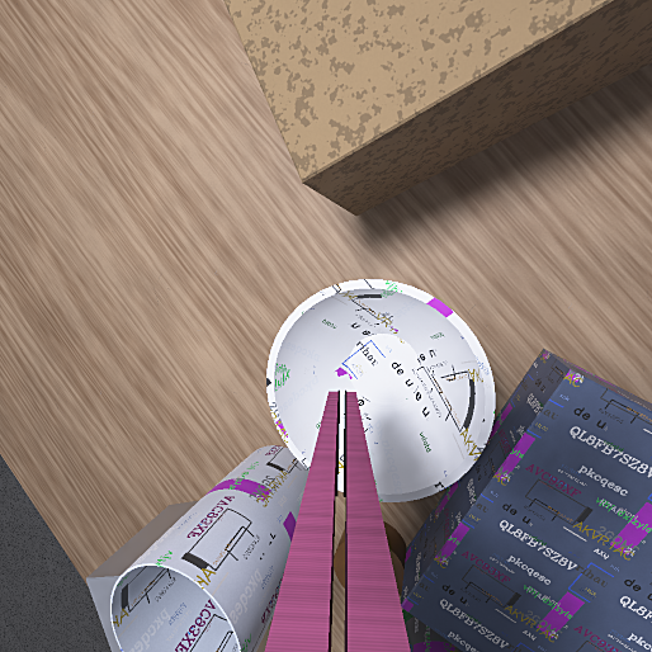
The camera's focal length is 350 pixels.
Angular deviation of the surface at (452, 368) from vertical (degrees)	35°
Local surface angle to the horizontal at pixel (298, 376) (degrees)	57°
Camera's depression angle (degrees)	70°
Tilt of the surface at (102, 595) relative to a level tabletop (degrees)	0°
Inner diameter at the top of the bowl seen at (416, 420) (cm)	10.9 cm
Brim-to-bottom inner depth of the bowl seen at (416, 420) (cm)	4.6 cm
